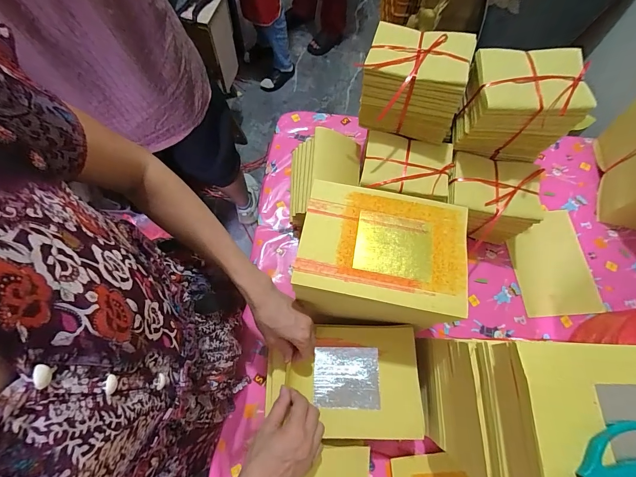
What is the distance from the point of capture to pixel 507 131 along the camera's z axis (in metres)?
0.523

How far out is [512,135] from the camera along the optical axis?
0.532 m

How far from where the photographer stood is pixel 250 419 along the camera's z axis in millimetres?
545

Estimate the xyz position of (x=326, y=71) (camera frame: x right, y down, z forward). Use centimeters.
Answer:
(5.0, -95.7, 178.0)

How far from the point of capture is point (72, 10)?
0.535m

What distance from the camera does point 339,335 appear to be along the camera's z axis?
52.3 cm

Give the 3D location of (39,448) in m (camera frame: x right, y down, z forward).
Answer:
(-0.153, 0.115, 0.171)

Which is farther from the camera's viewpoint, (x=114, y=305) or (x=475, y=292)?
(x=475, y=292)

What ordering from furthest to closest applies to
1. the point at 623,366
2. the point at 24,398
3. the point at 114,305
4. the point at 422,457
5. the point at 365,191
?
the point at 422,457
the point at 365,191
the point at 623,366
the point at 114,305
the point at 24,398

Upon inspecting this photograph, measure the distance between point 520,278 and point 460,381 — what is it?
354mm

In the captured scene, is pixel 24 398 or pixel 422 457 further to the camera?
pixel 422 457

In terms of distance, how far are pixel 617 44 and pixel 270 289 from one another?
82.67 inches

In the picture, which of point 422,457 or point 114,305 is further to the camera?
point 422,457

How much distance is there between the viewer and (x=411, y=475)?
515 mm

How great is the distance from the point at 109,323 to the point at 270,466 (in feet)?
0.892

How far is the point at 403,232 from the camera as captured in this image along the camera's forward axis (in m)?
0.438

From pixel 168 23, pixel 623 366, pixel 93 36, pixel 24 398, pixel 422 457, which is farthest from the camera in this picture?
pixel 168 23

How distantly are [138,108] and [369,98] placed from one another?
0.547m

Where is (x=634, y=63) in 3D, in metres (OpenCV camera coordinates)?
(1.538, -0.849, 1.512)

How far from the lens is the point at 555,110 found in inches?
18.49

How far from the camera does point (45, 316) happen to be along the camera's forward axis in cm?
17.7

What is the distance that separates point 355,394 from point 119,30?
78.2cm

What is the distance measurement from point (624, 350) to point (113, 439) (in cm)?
42.8
